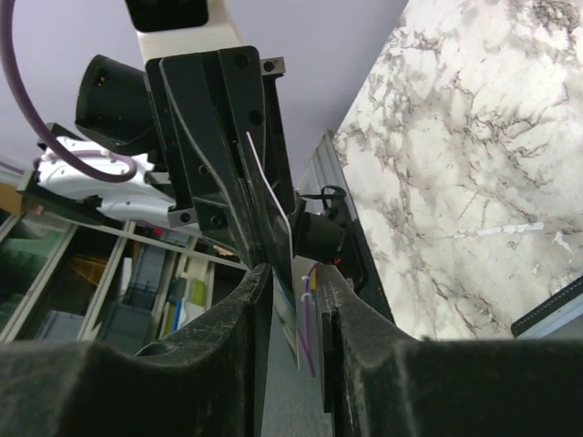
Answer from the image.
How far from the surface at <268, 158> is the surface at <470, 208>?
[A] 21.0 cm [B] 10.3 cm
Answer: A
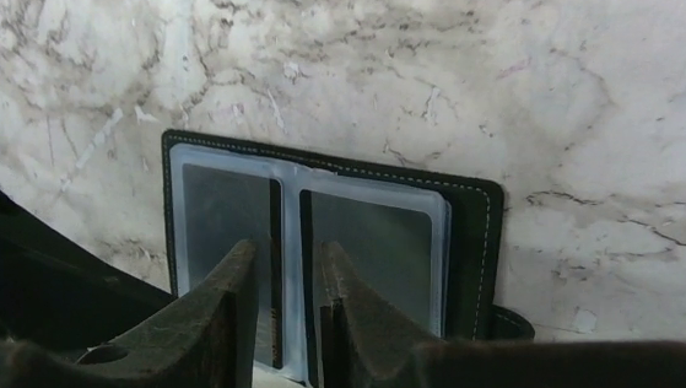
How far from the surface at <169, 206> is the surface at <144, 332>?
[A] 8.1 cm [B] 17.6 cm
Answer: B
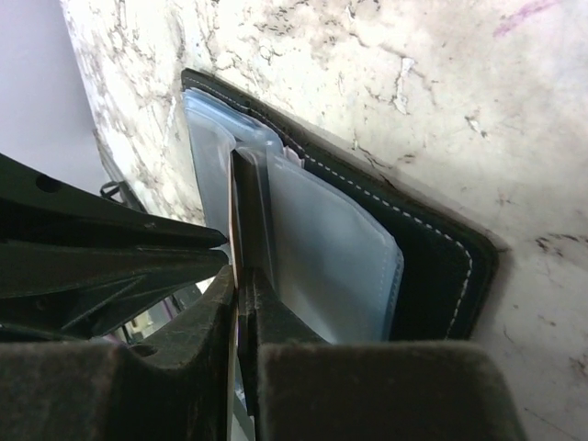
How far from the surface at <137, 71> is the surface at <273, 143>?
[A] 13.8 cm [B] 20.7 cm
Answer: B
